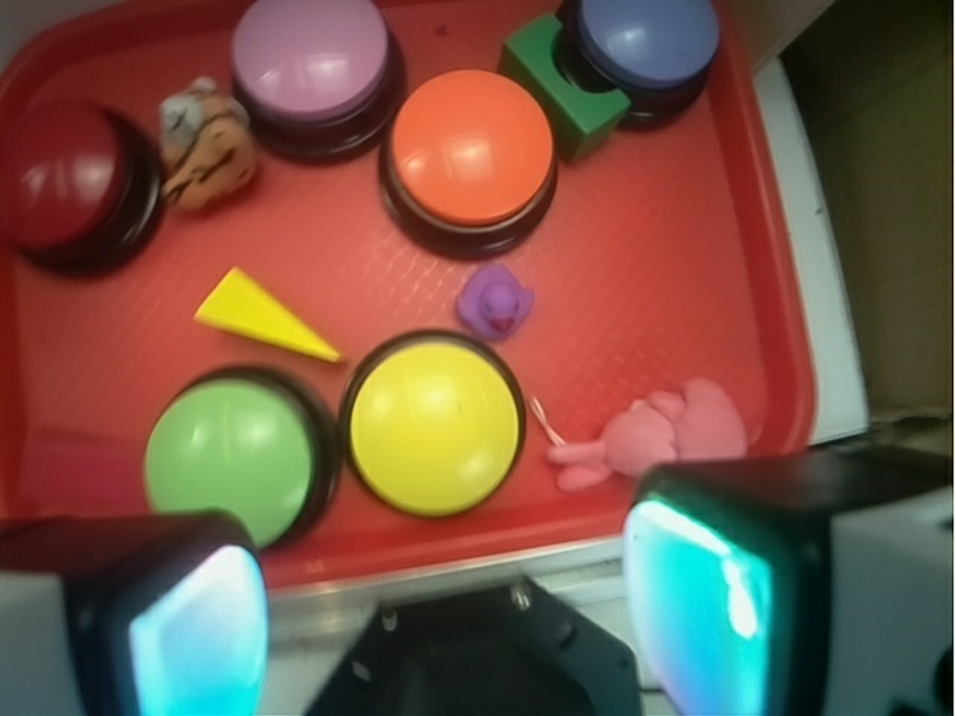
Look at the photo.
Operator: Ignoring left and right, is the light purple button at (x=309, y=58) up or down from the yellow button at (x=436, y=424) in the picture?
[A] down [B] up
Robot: B
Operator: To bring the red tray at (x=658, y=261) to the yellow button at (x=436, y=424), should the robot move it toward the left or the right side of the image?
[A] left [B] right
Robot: A
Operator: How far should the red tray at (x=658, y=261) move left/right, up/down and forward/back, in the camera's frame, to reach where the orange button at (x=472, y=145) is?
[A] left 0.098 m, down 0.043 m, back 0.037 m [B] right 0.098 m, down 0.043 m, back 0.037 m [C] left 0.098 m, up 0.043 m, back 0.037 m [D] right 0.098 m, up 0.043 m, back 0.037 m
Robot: C
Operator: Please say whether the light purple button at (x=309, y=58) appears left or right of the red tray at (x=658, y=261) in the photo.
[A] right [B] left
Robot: B
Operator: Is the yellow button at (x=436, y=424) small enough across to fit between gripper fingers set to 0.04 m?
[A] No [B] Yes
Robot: A
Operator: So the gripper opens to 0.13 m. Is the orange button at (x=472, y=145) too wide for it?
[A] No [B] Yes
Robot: A
